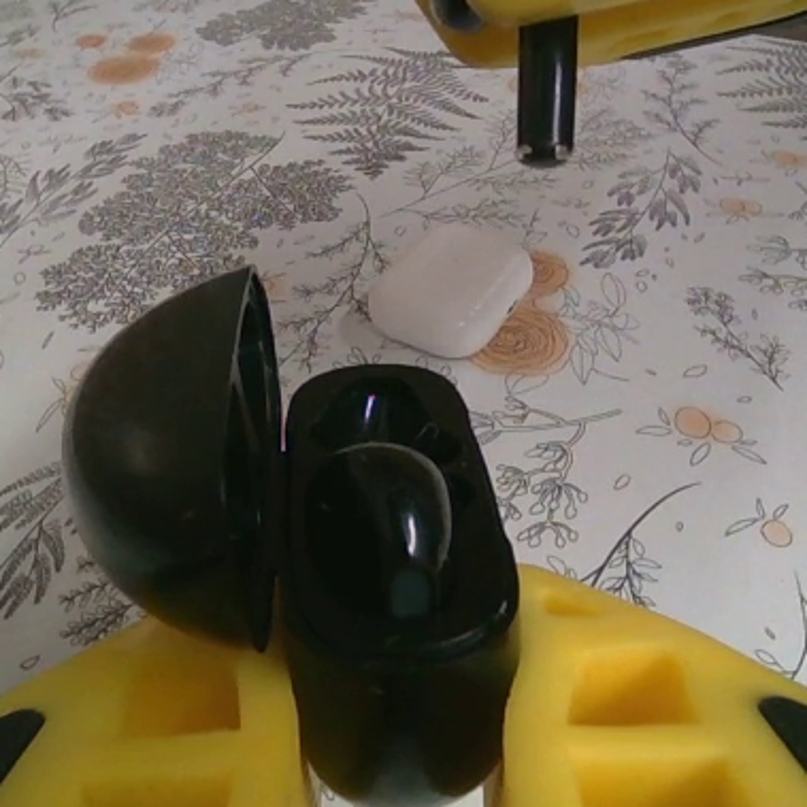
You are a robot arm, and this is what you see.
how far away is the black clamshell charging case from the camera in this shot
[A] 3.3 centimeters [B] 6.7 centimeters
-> B
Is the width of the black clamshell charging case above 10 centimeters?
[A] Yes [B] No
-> B
